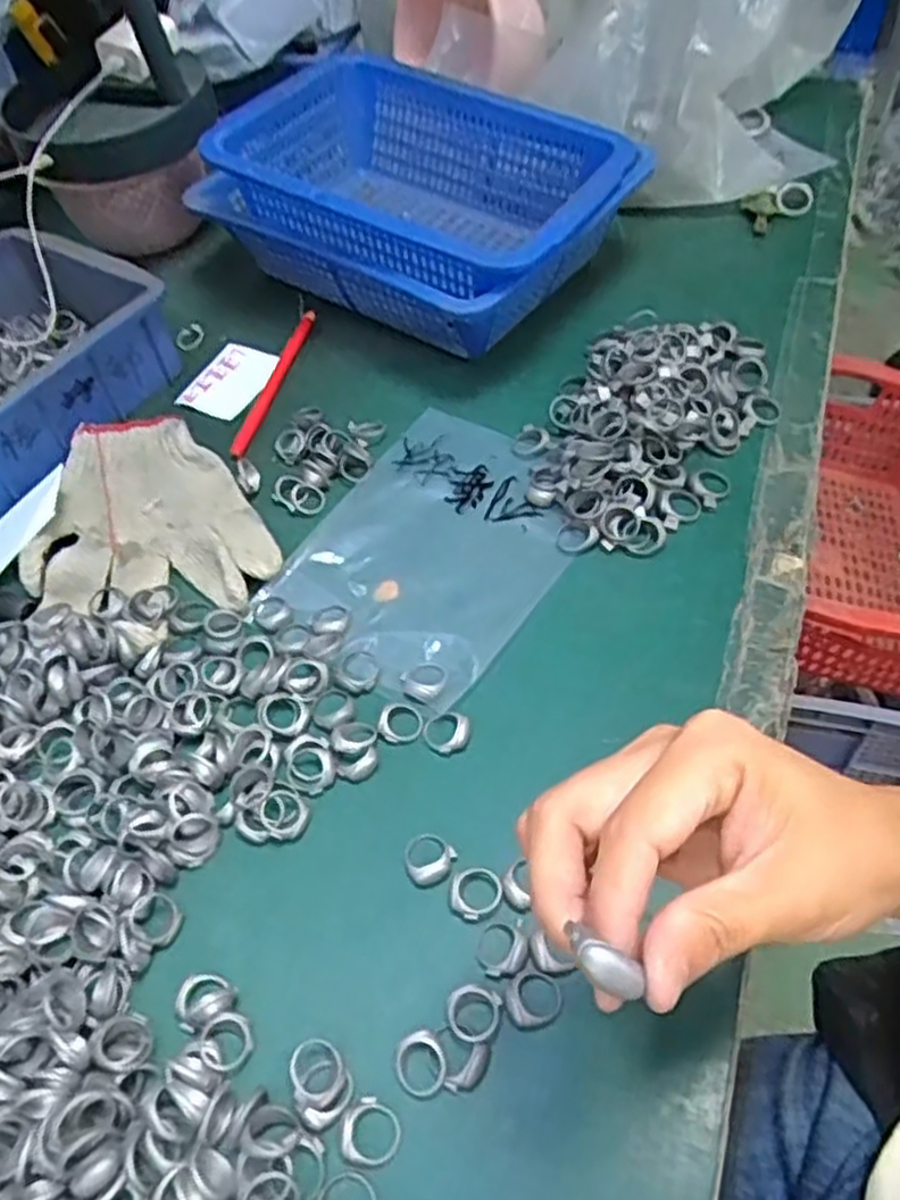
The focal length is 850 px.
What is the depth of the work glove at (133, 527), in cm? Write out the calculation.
Edge pixels: (18, 556), (282, 556)
Actual size ≈ 16.3 cm
Size in the image = 282 - 18 = 264 px
Depth = focal length × actual size / size in the image = 850 × 16.3 / 264 = 52.5 cm
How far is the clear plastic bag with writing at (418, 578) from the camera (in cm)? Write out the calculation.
Edge pixels: (513, 441), (346, 650)
Actual size ≈ 16.0 cm
Size in the image = √((513 - 346)² + (650 - 441)²) = 268 px
Depth = focal length × actual size / size in the image = 850 × 16.0 / 268 = 50.7 cm
